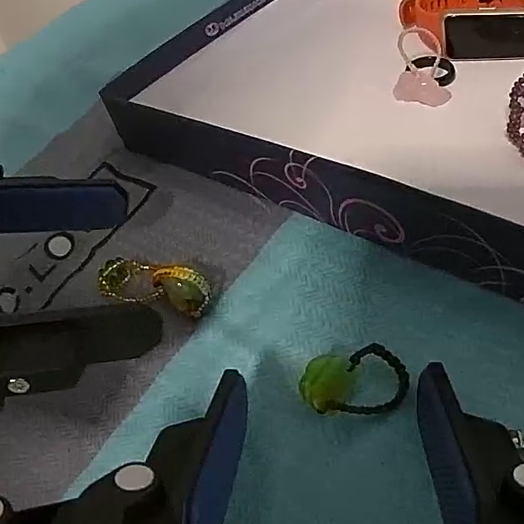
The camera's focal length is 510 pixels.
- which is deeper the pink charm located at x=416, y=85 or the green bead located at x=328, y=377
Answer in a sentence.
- Of the pink charm located at x=416, y=85 and the green bead located at x=328, y=377, the more distant from the viewpoint is the pink charm.
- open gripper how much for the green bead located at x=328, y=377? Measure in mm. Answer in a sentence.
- The width across the green bead located at x=328, y=377 works out to 13 millimetres.
